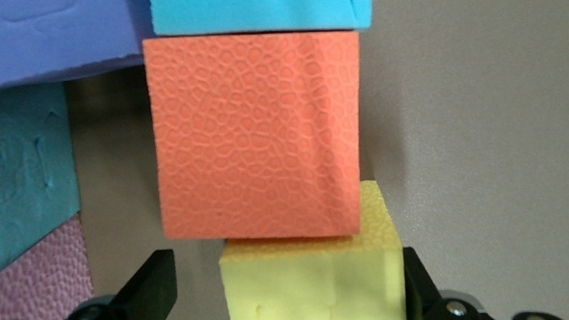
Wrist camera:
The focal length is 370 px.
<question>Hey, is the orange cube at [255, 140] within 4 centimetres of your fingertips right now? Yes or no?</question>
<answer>no</answer>
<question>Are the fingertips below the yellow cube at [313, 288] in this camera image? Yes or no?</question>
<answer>no</answer>
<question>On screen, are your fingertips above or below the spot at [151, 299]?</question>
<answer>above</answer>
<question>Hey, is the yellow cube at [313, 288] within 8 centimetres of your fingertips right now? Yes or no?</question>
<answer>yes</answer>
